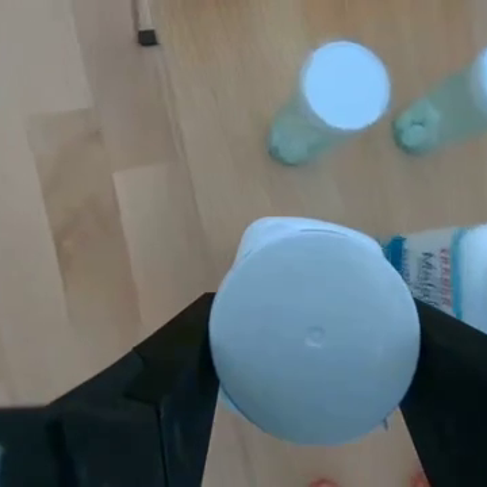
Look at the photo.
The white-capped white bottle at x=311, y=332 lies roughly 29 millimeters from the fingertips.
